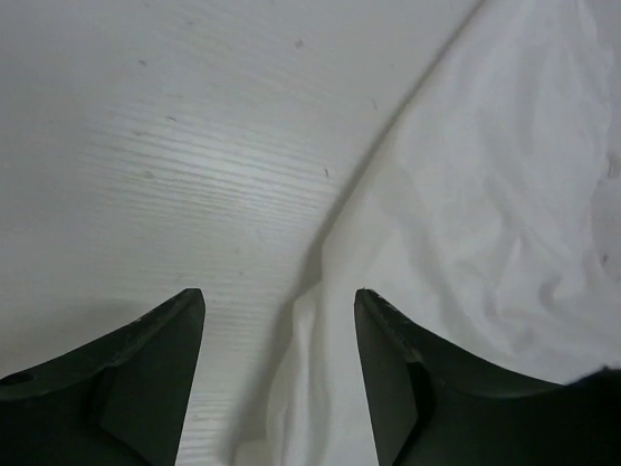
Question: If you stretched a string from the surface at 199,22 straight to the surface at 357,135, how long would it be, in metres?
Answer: 0.096m.

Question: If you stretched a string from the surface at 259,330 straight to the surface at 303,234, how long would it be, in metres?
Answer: 0.052m.

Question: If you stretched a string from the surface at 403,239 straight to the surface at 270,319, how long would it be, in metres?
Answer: 0.093m.

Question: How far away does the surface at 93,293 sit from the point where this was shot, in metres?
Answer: 0.166m.

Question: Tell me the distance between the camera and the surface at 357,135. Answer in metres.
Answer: 0.237m.

